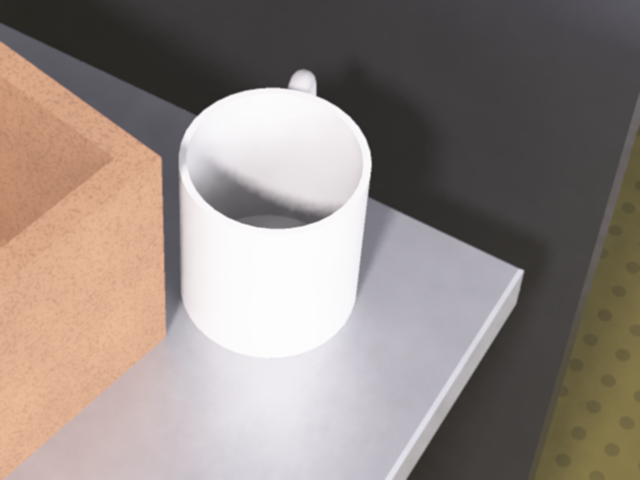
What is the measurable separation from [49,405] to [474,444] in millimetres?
434

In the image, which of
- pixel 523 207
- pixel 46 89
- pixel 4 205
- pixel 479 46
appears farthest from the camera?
pixel 523 207

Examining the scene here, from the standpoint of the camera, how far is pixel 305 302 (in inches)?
29.12

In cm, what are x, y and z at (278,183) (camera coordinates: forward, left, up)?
(79.1, 1.8, 2.5)

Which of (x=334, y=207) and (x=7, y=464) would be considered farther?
(x=334, y=207)

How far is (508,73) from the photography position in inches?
33.52

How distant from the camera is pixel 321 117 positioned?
0.748 m

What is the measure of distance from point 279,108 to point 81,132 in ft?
0.340

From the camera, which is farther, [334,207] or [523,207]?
[523,207]

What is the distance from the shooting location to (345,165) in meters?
0.755

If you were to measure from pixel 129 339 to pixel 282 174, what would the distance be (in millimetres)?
104

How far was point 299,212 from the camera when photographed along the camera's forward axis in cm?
80.4

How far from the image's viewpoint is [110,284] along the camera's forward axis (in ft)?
2.301

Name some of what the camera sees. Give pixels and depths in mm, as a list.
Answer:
- mug (272,186): 793 mm

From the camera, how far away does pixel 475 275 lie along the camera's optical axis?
799 millimetres

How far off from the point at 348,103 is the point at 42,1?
198mm

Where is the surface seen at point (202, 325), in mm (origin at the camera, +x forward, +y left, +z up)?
(769, 51, -37)

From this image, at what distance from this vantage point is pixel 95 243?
2.207 ft
